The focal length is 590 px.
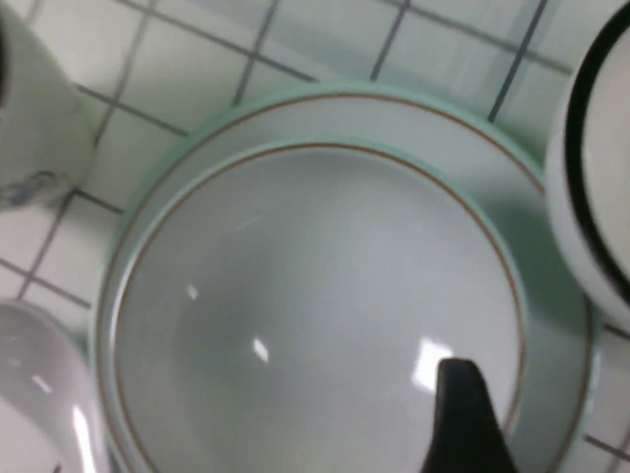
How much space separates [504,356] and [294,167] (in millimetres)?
97

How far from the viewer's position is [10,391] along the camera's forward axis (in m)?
0.251

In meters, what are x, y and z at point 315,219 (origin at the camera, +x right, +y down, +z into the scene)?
(0.000, -0.006, 0.220)

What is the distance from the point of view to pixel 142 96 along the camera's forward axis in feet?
0.830

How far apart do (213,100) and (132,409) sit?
0.122 meters

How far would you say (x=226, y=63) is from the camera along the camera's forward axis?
24.7 cm

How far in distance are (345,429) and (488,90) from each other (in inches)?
5.46

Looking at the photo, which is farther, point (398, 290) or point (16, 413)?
point (16, 413)

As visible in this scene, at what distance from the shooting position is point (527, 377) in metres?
0.205

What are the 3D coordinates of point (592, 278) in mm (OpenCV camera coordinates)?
(79, 12, 163)

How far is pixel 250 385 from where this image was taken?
0.225 metres

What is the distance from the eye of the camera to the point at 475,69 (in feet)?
0.745

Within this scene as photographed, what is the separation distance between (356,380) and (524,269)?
0.073 meters

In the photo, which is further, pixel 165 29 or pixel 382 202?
pixel 165 29

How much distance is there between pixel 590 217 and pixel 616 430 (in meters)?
0.096

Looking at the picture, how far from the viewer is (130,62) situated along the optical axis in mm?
255

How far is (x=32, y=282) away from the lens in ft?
0.835

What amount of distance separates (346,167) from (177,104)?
84 mm

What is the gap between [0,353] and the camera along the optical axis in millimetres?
253

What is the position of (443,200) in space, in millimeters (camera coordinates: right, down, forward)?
(44, -12, 199)

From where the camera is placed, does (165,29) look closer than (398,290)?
No
